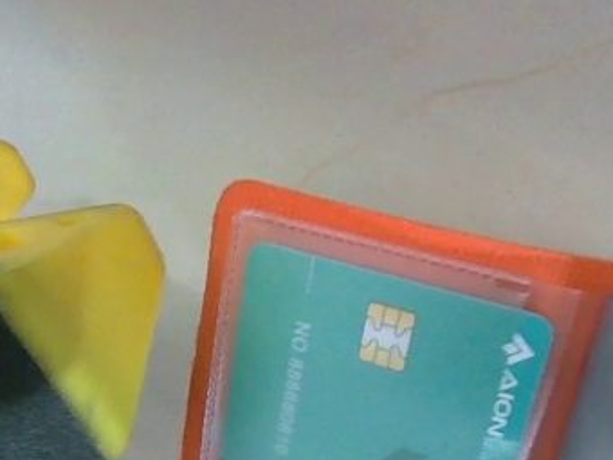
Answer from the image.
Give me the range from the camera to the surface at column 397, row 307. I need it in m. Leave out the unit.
0.124
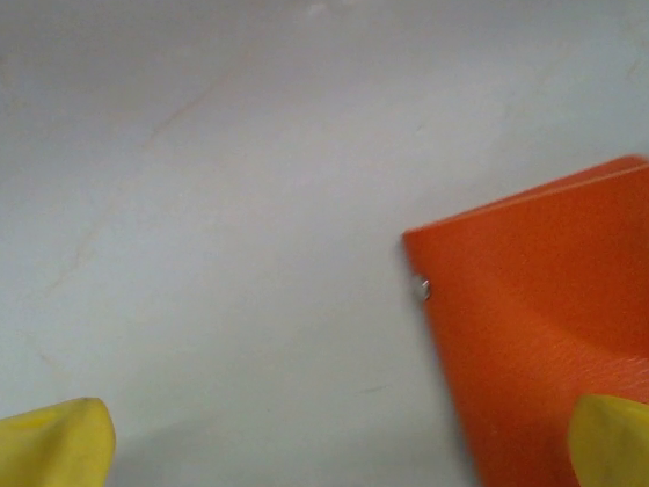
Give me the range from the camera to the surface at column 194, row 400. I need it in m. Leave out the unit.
0.120
